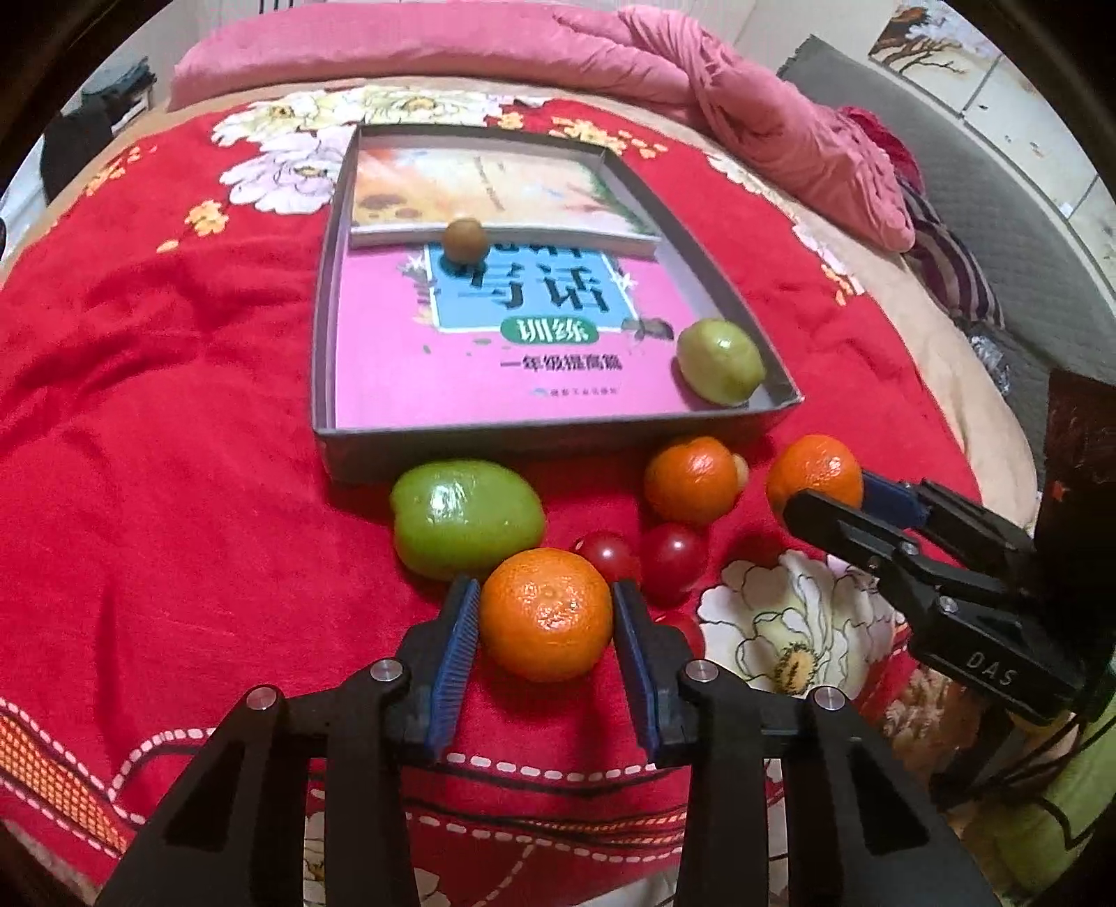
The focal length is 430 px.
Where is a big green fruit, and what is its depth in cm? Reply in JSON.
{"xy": [466, 518], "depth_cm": 13.0}
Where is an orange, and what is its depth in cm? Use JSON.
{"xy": [546, 618], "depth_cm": 10.4}
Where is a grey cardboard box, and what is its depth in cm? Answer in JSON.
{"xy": [559, 433], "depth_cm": 15.1}
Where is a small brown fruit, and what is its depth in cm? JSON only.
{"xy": [466, 239], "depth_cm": 19.6}
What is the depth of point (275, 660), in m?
0.11
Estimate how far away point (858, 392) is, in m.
0.28
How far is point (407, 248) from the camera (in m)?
0.21
